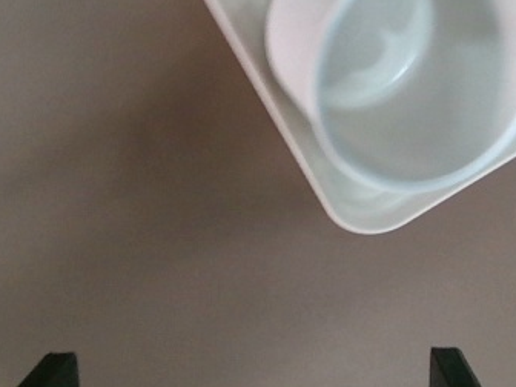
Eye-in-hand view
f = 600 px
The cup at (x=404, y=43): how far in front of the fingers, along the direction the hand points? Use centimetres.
14.6 cm
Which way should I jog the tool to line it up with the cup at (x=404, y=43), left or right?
right
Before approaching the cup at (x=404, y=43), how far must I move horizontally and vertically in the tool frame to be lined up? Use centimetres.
6.6 cm to the right; 9.8 cm up
